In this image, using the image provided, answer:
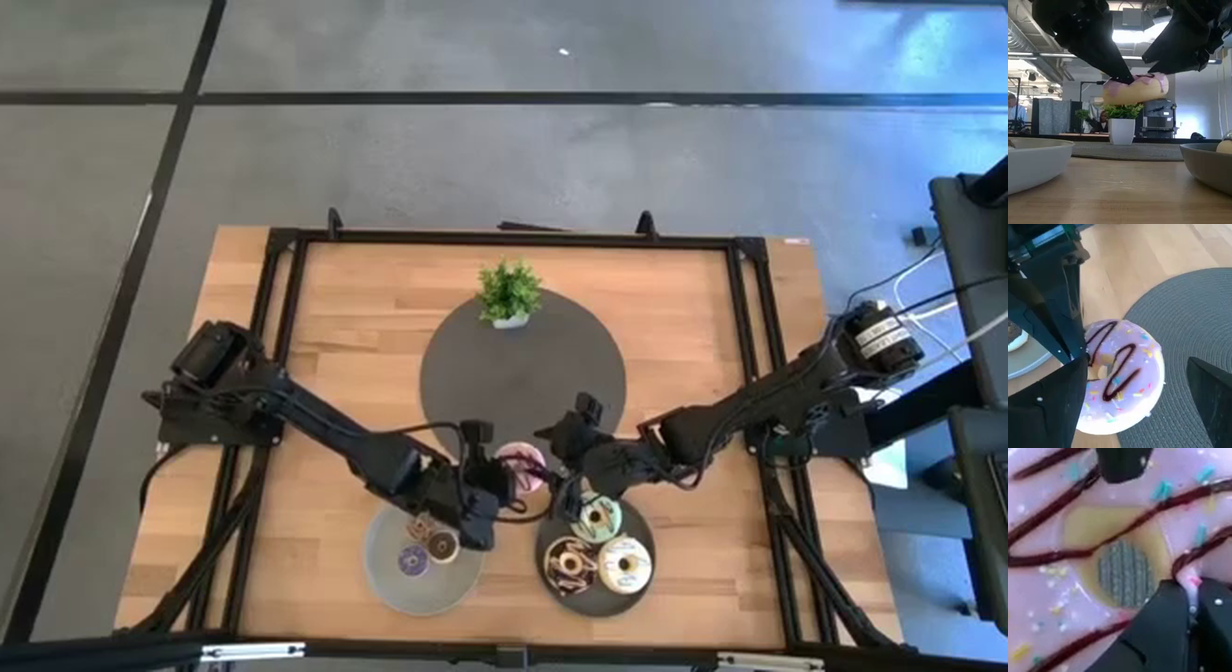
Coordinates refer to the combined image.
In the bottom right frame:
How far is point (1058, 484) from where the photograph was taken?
113mm

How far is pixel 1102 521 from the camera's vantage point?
0.376ft

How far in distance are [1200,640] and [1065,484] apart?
0.05 m

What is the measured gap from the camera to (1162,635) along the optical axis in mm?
79

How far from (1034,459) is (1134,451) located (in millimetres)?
29

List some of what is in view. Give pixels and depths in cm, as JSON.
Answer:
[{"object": "pink-iced donut", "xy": [1096, 542], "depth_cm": 11.7}]

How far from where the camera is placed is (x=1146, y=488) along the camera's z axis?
0.370 ft

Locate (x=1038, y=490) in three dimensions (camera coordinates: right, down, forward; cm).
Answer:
(-1.9, -1.6, 11.3)

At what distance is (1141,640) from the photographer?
0.251 feet

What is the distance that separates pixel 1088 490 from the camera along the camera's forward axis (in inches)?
4.44

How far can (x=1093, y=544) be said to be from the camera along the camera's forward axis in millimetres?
116

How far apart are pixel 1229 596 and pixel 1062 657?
4.0cm

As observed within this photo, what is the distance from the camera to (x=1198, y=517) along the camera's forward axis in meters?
0.11

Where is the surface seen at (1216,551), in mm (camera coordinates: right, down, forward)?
(22, -2, 109)
